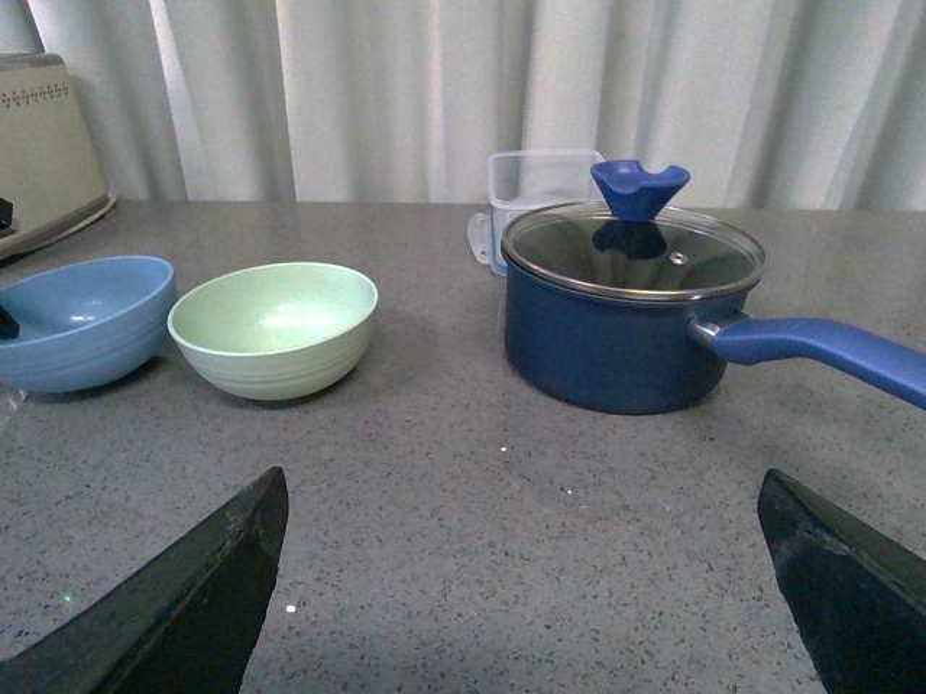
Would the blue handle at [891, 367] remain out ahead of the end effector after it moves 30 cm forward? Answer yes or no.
No.
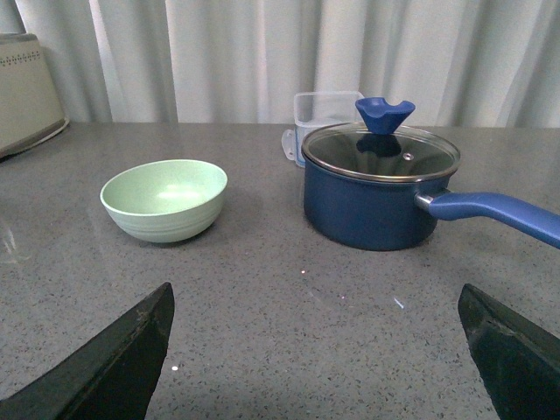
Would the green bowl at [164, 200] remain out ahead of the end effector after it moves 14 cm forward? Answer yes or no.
Yes.
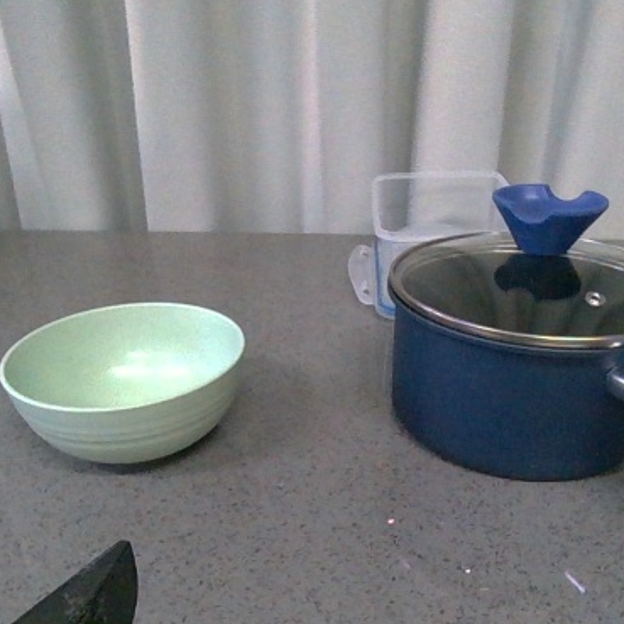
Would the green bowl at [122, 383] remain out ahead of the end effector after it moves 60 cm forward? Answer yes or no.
No.
